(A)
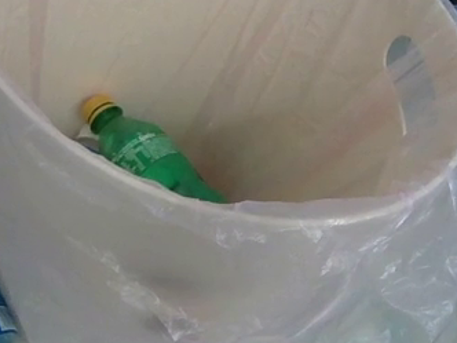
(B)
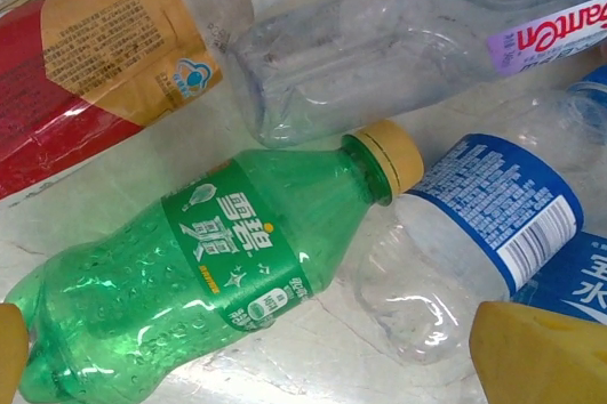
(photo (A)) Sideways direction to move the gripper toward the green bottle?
Left
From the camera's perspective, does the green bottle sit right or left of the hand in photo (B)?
Left
